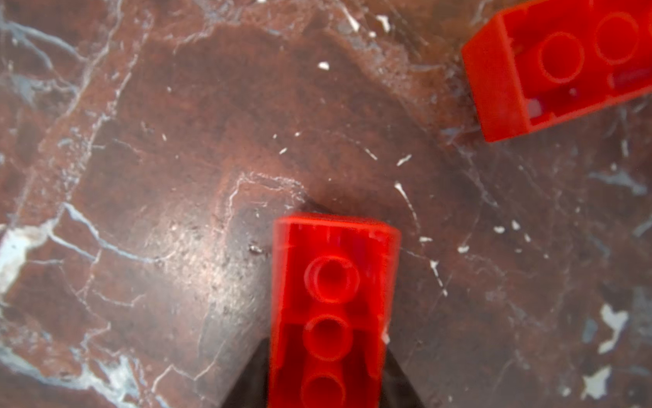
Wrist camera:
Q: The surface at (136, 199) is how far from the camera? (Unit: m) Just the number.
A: 0.093
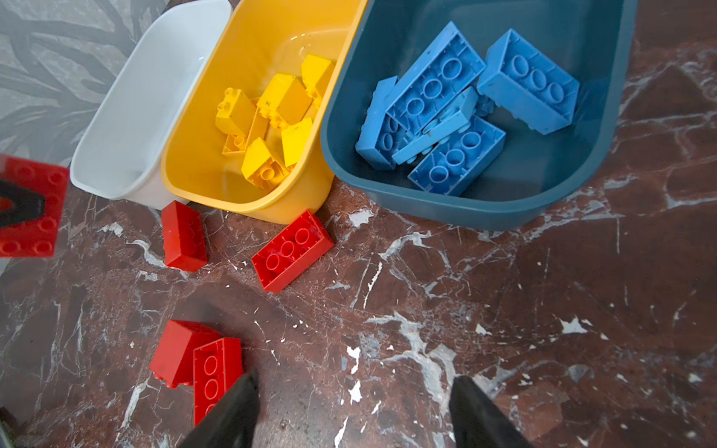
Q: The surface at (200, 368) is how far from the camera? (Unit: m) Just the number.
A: 0.229
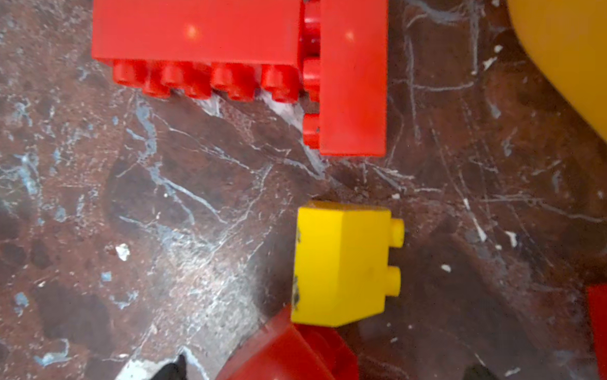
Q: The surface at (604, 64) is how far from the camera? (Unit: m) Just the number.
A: 0.083
